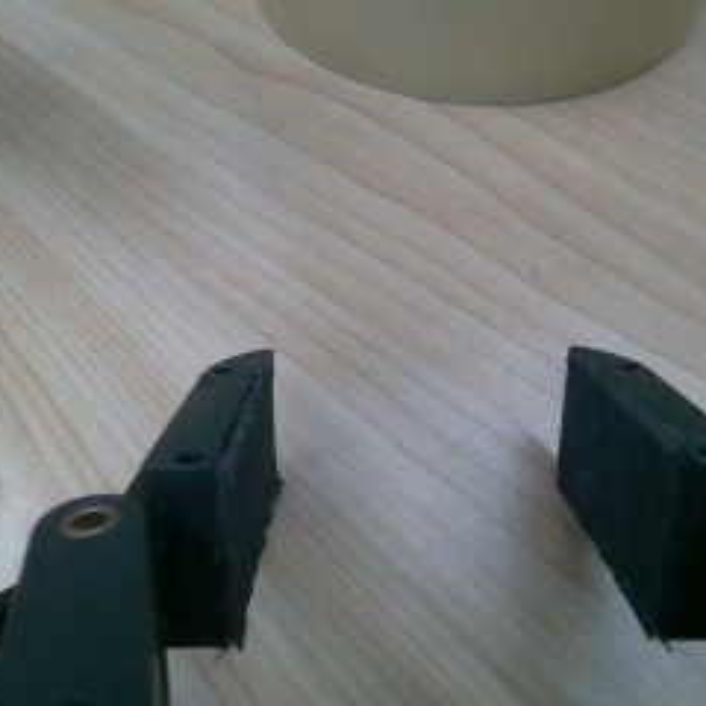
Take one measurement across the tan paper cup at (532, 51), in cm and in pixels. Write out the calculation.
Actual span ≈ 9.6 cm
Opposite edges: (301, 51), (672, 51)
Span in the image = 672 − 301 = 371 px
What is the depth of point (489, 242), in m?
0.14
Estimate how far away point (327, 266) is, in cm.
13.2
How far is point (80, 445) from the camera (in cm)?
11.1
